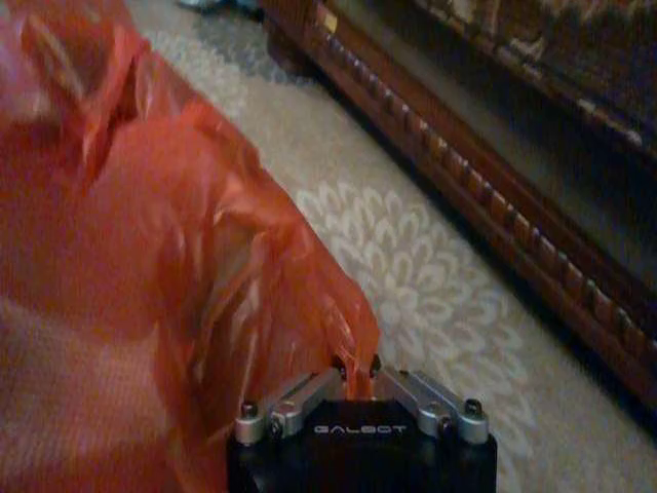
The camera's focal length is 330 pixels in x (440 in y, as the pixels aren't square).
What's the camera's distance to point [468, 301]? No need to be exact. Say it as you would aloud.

fifty-five centimetres

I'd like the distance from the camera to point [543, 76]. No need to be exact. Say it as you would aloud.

thirty-four centimetres

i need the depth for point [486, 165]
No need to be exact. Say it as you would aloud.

forty-nine centimetres

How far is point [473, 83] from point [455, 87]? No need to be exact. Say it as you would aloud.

three centimetres

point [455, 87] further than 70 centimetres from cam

no

